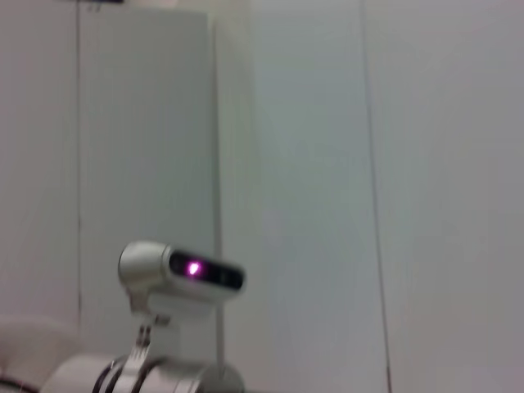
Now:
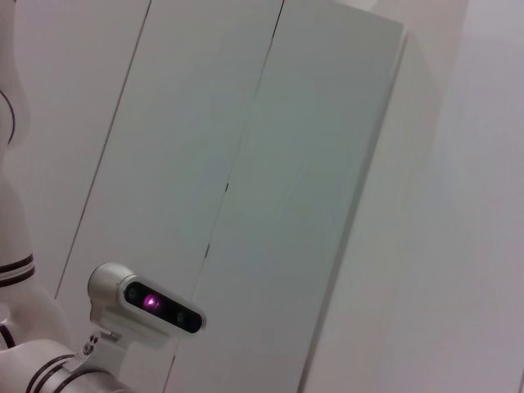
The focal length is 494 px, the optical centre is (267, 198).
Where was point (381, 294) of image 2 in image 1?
[260, 285]
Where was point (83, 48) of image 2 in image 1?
out of view
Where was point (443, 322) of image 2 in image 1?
[311, 295]
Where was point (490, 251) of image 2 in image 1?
[327, 217]
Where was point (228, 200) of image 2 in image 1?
[85, 243]
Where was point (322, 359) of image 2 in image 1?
[231, 366]
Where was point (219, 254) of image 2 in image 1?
[93, 302]
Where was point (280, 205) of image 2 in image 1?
[142, 231]
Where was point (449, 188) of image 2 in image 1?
[281, 168]
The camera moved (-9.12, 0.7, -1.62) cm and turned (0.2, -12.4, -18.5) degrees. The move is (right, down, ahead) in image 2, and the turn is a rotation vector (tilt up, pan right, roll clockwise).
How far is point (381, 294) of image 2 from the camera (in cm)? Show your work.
In image 1: (260, 285)
Lens distortion: small
Corrected for the turn = (260, 285) rotated by (-0.2, 12.4, 18.5) degrees = (338, 299)
Parallax in x = 338 - 381 = -43 px
Pixels from centre = 338 - 267 = 71 px
Depth = (focal length * move right - pixels from centre * move ahead) / parallax = (494 * (-9.12) - 71 * (-1.62)) / (-43) = (-4505.28 - (-115.02)) / (-43) = -4390.26 / (-43) = 102.1 cm
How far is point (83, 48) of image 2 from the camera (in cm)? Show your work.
In image 1: out of view, so can't triangulate
Depth by eye ~ 132.4 cm
